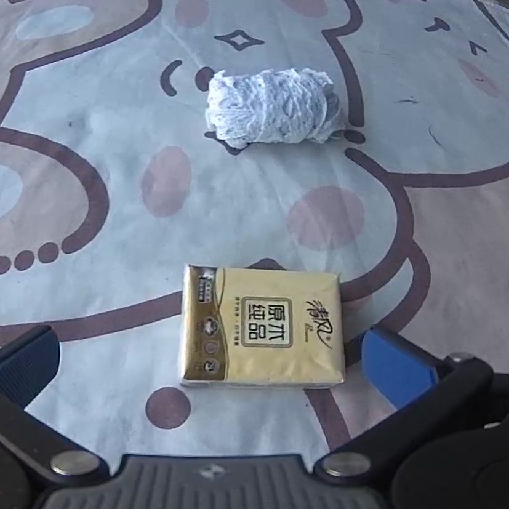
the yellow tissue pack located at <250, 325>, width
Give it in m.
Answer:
0.073 metres
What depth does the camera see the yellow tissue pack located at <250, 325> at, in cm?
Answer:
19.9 centimetres
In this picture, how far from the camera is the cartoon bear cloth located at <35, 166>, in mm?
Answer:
267 millimetres
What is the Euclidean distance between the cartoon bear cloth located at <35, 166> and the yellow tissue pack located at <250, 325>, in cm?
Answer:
16.3 centimetres
